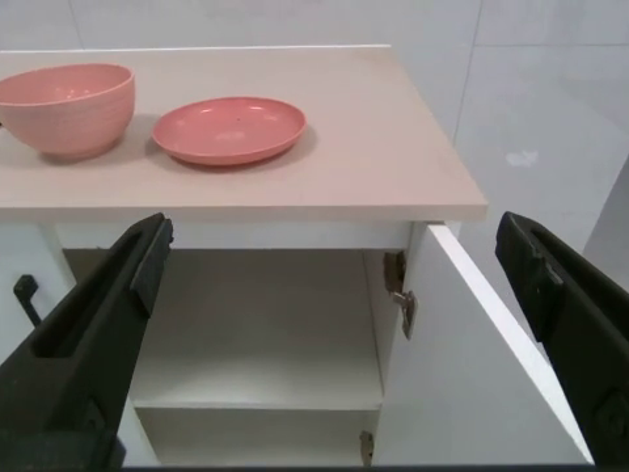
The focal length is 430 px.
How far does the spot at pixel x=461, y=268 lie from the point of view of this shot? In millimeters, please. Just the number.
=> 345
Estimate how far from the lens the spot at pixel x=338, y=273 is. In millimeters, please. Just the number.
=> 827
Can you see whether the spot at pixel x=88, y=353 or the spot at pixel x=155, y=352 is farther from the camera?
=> spot at pixel x=155, y=352
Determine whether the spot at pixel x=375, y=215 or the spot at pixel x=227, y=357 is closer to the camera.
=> spot at pixel x=375, y=215
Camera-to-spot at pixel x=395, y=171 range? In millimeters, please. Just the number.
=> 427
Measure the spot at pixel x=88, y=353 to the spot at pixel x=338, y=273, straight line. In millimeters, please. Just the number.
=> 756
